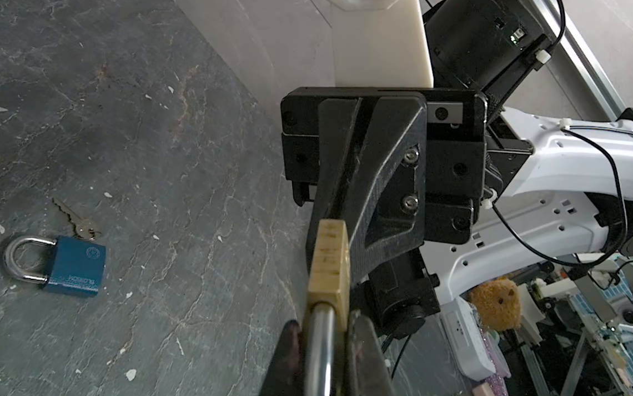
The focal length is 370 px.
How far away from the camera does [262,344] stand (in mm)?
416

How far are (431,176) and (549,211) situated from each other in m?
0.32

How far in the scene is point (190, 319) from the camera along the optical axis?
0.36 metres

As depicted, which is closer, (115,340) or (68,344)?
(68,344)

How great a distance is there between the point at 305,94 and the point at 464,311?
0.74 m

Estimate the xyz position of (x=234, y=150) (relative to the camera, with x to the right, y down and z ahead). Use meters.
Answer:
(-0.119, -0.068, 0.541)

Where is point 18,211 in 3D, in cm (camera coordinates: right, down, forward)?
(-22.1, 0.7, 29.0)

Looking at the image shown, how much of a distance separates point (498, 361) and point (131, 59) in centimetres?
86.5

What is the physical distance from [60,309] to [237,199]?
0.23 meters

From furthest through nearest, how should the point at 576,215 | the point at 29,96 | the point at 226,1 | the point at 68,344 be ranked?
the point at 226,1 → the point at 576,215 → the point at 29,96 → the point at 68,344

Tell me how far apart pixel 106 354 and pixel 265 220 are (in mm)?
253

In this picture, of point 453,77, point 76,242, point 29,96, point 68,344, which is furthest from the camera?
point 29,96

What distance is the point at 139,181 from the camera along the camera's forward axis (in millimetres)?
386

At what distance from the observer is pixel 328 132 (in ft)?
0.50

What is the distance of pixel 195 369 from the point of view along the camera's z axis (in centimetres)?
34.6

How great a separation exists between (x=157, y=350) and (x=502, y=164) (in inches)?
12.04

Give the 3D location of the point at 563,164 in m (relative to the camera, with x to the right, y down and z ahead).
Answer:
(0.210, -0.028, 0.310)

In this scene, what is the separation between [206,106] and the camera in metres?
0.54

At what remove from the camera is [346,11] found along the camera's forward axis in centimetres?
14.5

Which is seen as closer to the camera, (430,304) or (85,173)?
(85,173)

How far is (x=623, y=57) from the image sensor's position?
0.58 m

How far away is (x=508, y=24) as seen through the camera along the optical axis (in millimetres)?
202
